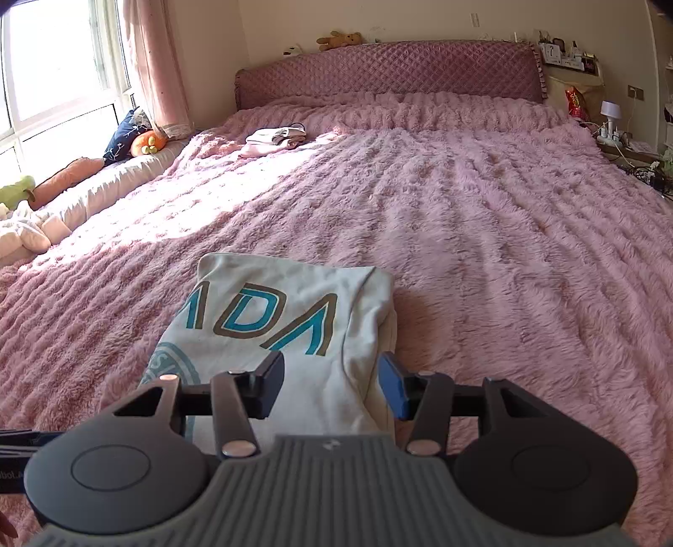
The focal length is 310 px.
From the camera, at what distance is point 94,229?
0.841 metres

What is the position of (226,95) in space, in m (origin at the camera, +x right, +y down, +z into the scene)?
(-0.741, -1.316, 1.850)

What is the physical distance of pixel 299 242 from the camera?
49.2cm

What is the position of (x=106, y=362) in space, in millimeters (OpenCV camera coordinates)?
(-289, 103, 321)

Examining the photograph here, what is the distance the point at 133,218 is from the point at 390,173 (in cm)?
74.7

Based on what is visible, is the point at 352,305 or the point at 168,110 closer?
the point at 352,305

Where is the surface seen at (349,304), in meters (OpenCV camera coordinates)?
(0.017, 0.020, 0.300)

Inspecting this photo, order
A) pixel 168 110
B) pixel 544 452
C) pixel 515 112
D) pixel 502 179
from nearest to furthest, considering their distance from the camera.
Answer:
pixel 544 452, pixel 502 179, pixel 515 112, pixel 168 110

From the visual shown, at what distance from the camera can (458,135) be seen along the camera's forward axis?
3.777 feet

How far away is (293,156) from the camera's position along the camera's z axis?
108.0cm

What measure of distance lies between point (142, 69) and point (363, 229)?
1681mm

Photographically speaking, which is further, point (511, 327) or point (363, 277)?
point (363, 277)

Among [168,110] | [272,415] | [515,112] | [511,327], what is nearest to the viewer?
[272,415]

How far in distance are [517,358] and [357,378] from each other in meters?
0.148

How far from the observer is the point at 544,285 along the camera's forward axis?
304 mm

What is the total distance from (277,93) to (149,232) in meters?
1.674

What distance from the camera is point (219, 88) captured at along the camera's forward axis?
69.57 inches

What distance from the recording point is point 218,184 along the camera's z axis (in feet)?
3.060

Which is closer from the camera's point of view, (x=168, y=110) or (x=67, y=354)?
(x=67, y=354)

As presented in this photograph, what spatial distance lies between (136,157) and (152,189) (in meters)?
0.514

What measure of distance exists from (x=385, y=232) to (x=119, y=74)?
8.075ft

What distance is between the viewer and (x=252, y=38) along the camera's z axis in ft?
6.125

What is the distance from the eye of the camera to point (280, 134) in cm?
129.0
